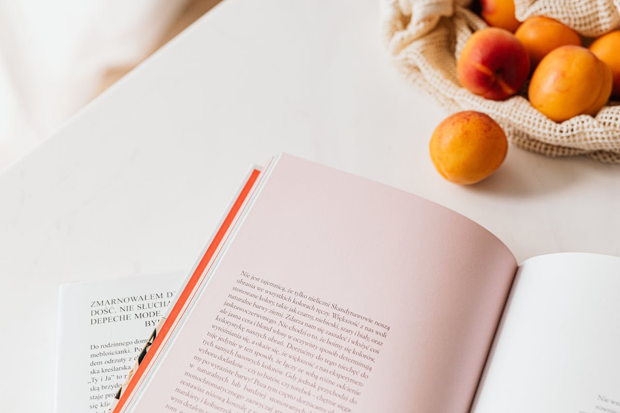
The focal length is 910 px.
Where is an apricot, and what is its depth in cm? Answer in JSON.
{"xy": [569, 84], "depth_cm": 53.1}
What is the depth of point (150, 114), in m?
0.581
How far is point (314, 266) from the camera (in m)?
0.467
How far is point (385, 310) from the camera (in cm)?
45.3
